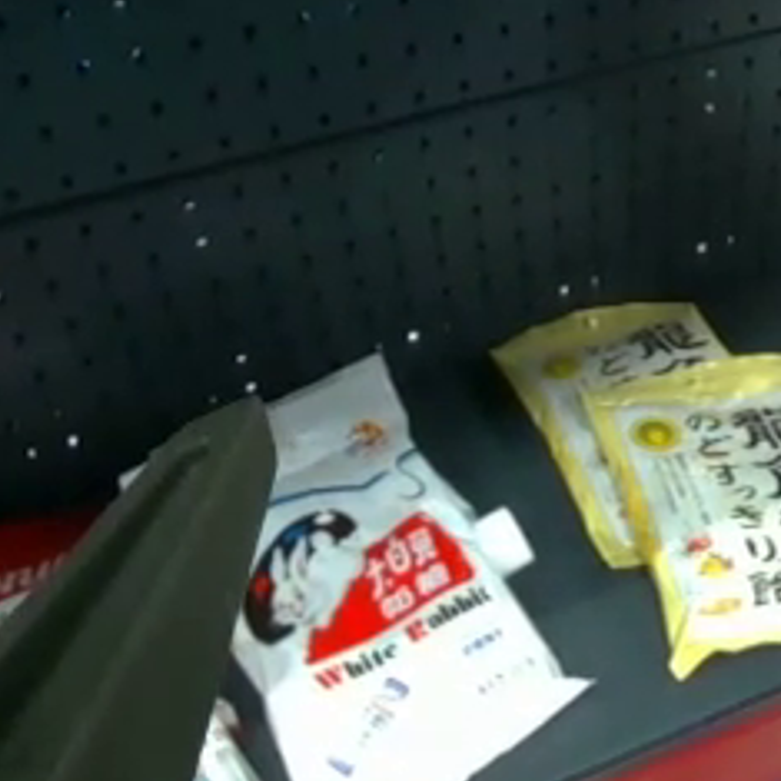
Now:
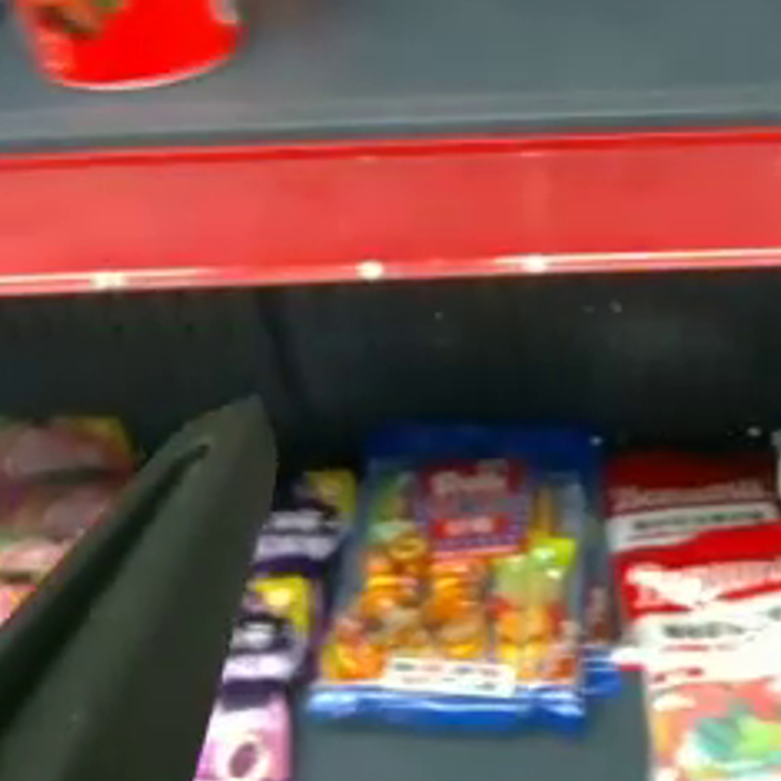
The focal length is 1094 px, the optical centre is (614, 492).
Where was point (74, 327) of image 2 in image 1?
out of view
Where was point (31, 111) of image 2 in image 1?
out of view
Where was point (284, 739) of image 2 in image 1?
out of view
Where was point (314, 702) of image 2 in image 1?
out of view
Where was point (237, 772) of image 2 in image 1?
out of view
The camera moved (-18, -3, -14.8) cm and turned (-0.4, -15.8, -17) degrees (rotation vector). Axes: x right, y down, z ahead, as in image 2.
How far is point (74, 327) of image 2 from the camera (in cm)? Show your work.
Same point in image 1: out of view, so can't triangulate
Estimated depth ≈ 72.3 cm
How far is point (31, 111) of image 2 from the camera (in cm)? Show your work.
Same point in image 1: out of view, so can't triangulate
Estimated depth ≈ 33.0 cm
